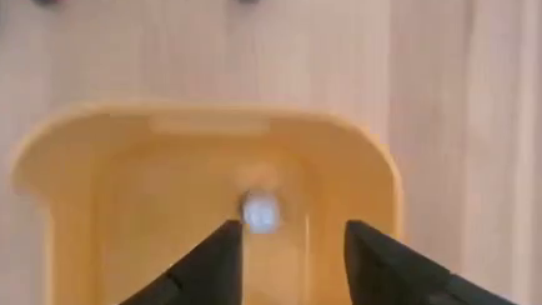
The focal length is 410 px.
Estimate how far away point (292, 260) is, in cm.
23.3
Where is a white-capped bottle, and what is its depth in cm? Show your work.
Pixel: (259, 213)
Edge pixels: (242, 212), (279, 212)
Apparent span = 279 - 242 = 37 px
True span ≈ 1.9 cm
Distance from the camera = focal length · true span / apparent span = 410 · 1.9 / 37 = 21.1 cm
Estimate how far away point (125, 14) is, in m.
0.225
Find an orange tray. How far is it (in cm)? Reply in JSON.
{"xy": [73, 166], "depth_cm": 17.2}
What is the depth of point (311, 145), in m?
0.198
